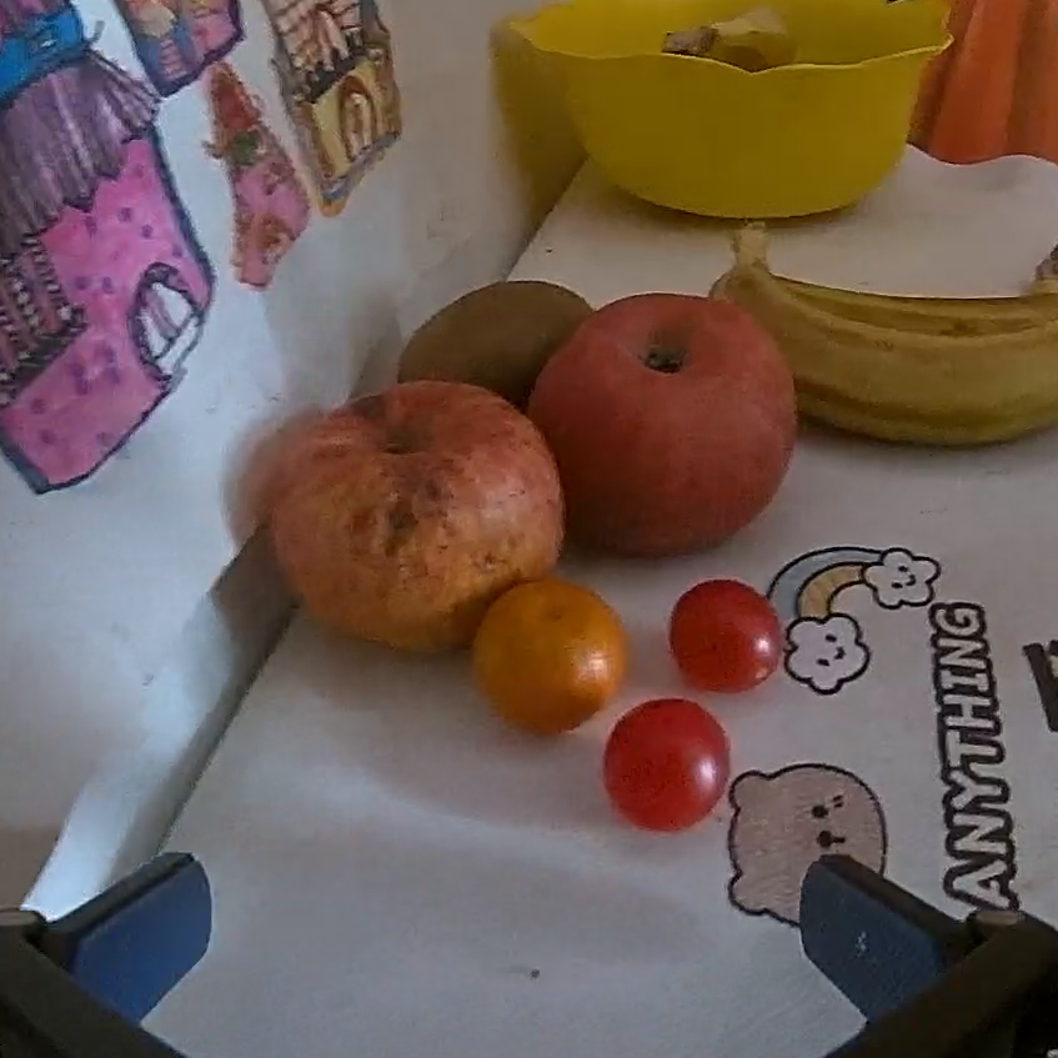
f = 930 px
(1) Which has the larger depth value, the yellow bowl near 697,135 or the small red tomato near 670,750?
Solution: The yellow bowl is farther.
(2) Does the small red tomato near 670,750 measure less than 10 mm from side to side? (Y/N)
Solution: N
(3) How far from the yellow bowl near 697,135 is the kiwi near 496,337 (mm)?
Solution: 191 mm
